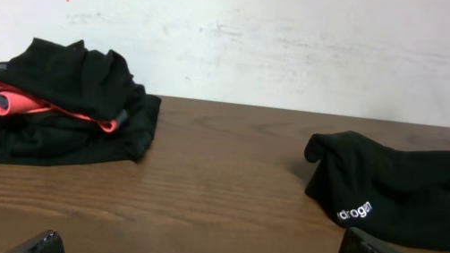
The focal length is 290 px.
<question>Tapping the white logo at pixel x=356, y=213 on its left edge sends it which way, away from the centre or toward the centre of the image?</question>
<answer>away from the centre</answer>
<question>If something struck the black fabric at pixel x=410, y=190 on its left as seen in the photo, would the black fabric at pixel x=410, y=190 move toward the middle or the edge of the frame?</question>
<answer>the edge</answer>
